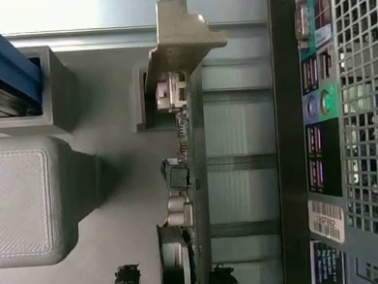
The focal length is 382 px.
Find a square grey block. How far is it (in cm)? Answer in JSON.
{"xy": [6, 203], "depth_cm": 8.2}
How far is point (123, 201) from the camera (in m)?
0.224
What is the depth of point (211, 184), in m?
0.230
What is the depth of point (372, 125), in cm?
15.0
